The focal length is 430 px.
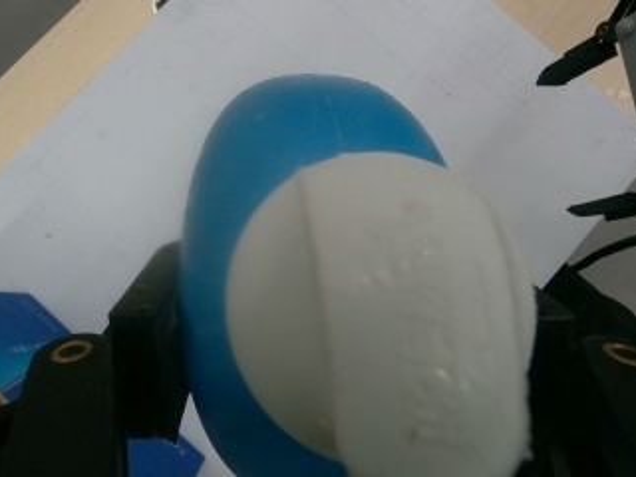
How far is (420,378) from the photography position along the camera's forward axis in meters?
0.054

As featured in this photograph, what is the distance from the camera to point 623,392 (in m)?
0.063

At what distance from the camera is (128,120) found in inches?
17.54

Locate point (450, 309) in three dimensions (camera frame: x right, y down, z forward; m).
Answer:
(0.017, 0.009, 0.057)

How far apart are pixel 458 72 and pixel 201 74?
10.98 inches

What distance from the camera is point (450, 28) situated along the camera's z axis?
0.490m

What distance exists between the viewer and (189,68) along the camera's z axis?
459mm

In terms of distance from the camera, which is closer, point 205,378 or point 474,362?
point 474,362

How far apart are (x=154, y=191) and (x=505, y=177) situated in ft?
1.217

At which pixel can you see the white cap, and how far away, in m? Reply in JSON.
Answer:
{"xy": [388, 318], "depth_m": 0.056}

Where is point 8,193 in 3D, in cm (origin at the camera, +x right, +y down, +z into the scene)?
(-32.8, -4.7, 42.6)

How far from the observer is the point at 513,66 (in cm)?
49.0

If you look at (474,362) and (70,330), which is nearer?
(474,362)

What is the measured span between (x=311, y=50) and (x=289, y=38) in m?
0.028

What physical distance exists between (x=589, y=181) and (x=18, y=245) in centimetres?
60.3

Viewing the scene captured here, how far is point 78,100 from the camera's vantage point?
1.454 ft

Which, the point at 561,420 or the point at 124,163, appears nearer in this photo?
the point at 561,420

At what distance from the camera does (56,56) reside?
1.493 ft
